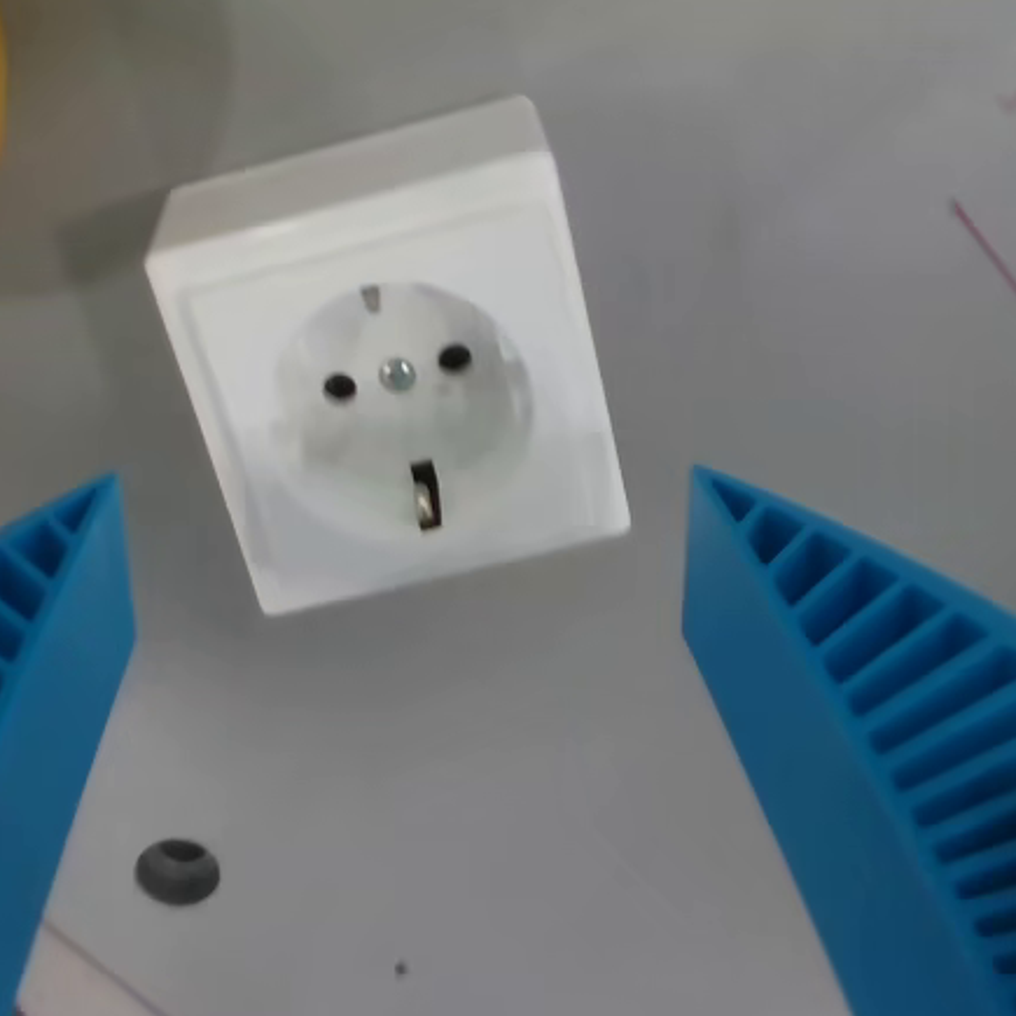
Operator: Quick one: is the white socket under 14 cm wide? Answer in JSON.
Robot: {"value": true}
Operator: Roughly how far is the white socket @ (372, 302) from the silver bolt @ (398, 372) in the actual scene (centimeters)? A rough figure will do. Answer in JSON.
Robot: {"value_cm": 2}
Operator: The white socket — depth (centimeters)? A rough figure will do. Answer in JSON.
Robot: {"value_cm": 21}
